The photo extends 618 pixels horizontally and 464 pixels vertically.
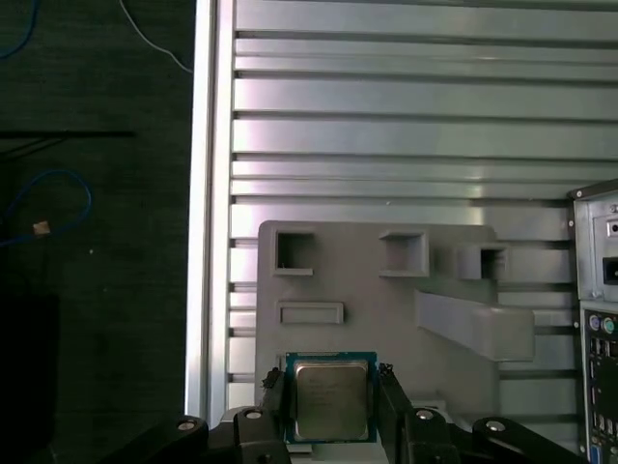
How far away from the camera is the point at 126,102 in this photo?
1.220m

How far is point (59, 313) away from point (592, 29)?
1.378 meters

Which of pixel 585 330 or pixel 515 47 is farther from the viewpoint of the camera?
pixel 515 47

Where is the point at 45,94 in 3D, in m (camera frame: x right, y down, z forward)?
(-0.848, -0.459, 1.215)

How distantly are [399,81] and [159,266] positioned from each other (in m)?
1.012

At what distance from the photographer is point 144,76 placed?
1226mm

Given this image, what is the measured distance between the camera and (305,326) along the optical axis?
337 mm

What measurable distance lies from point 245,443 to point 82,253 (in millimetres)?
1288

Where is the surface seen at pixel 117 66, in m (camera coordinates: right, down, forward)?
(-0.623, -0.554, 1.227)

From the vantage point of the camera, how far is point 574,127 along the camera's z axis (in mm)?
369

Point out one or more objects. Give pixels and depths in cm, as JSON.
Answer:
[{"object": "grey fixture tray", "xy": [377, 309], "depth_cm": 34.0}, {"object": "cpu", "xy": [330, 398], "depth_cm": 14.8}]

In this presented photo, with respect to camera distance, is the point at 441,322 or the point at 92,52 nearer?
the point at 441,322

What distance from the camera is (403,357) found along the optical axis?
0.338 m

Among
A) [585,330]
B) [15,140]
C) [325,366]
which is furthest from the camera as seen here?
[15,140]

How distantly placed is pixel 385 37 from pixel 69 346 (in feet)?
4.064

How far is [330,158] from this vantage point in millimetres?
357

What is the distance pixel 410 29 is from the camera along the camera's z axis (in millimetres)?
369

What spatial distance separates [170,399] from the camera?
1148 mm
